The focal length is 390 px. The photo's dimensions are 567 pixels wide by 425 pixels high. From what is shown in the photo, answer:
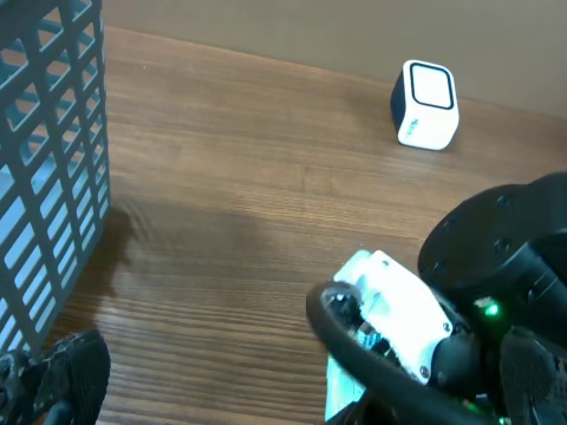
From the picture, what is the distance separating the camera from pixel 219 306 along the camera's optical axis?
14.53 inches

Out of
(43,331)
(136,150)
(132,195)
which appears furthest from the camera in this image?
(136,150)

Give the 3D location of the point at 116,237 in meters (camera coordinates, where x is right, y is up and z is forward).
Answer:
(-0.169, -0.026, 0.399)

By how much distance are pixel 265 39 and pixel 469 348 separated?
0.651m

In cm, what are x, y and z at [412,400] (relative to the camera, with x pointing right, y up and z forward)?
(3.8, -5.5, 11.0)

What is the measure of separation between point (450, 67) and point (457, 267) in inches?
26.43

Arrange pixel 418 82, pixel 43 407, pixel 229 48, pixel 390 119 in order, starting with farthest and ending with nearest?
pixel 229 48 > pixel 390 119 > pixel 418 82 > pixel 43 407

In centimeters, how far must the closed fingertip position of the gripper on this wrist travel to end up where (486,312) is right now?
8.1

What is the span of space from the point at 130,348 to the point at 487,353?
0.287 meters

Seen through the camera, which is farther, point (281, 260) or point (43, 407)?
point (281, 260)

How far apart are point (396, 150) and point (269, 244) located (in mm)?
279

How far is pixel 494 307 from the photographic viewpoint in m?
0.134

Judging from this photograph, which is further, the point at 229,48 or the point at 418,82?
the point at 229,48

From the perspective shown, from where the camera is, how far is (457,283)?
0.454 feet

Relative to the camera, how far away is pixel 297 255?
423mm

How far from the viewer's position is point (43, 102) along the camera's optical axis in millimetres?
209

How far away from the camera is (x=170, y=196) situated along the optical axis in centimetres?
44.7

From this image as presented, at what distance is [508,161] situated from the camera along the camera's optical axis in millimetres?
623

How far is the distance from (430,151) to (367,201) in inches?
7.03

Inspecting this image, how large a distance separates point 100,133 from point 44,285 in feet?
0.382

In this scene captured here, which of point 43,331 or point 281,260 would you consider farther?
point 281,260

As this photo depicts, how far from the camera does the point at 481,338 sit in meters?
0.143

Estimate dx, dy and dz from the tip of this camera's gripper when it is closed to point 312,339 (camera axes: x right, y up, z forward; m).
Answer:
(0.023, -0.087, 0.268)

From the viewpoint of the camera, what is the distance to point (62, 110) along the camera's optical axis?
0.854 feet

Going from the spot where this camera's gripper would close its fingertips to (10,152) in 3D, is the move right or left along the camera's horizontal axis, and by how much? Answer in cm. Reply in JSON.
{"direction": "left", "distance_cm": 13.6}

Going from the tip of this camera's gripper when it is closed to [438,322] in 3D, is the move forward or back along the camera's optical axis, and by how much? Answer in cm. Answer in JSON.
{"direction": "forward", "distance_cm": 5.4}

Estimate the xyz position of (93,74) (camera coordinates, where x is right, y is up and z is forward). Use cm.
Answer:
(-12.8, 9.3, 26.7)
